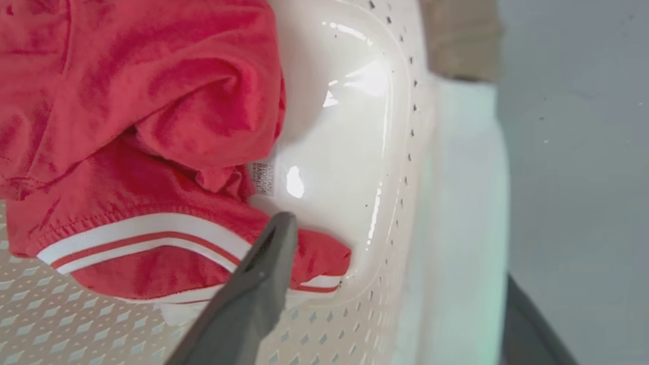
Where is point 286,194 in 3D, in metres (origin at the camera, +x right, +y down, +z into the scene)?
(-0.024, 0.008, 0.245)

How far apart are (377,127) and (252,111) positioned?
0.07 metres

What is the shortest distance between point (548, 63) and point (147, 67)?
0.620 ft

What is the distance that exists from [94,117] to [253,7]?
0.298 ft

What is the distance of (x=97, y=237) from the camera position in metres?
0.20

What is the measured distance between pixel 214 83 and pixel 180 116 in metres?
0.02

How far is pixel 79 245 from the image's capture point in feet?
0.66

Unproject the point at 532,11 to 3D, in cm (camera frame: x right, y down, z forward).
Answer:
(10.0, -8.3, 17.5)

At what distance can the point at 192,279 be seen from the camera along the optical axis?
21.7 centimetres

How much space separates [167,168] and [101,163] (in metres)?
0.03

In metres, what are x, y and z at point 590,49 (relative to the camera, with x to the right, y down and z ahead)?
(0.127, -0.064, 0.171)

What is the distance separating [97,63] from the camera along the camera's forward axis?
0.18 metres

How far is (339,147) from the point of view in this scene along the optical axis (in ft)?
0.76

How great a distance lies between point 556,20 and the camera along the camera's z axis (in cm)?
17.3

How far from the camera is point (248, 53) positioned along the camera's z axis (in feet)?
0.62

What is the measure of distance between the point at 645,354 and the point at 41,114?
13.24 inches

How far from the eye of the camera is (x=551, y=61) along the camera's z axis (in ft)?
0.58

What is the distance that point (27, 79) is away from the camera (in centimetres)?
18.1
